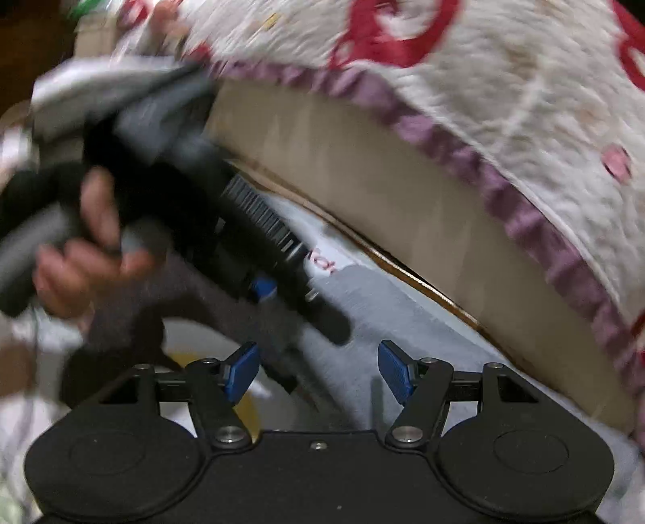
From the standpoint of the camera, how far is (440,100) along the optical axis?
27.4cm

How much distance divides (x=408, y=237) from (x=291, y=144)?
25.4 centimetres

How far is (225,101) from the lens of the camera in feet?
1.79

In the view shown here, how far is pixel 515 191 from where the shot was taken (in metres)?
0.25

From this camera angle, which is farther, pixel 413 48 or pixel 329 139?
pixel 329 139

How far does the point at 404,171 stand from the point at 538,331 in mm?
268

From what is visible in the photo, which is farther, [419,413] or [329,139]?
[329,139]

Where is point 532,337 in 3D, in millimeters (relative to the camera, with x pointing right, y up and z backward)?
(272, -76, -295)

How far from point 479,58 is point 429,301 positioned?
1.036 ft

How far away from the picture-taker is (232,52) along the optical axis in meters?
0.46

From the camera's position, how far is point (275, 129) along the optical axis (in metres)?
0.48

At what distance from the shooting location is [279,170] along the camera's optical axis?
0.51 metres

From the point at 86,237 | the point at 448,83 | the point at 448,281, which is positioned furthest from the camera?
the point at 448,281

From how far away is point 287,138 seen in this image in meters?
0.47

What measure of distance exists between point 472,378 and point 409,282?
1.075 ft

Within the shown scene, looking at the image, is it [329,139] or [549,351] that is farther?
[329,139]

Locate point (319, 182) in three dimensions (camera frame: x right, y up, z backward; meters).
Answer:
(0.006, 0.149, -0.459)

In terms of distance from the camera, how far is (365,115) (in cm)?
36.0

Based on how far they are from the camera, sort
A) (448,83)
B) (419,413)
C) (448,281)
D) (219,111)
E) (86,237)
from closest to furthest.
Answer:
(419,413) < (86,237) < (448,83) < (448,281) < (219,111)

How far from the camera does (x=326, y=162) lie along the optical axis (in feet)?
1.43

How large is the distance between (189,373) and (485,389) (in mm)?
89

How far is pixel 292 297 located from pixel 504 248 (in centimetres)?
28.9

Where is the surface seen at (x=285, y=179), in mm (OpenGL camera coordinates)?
(-54, 172, -507)
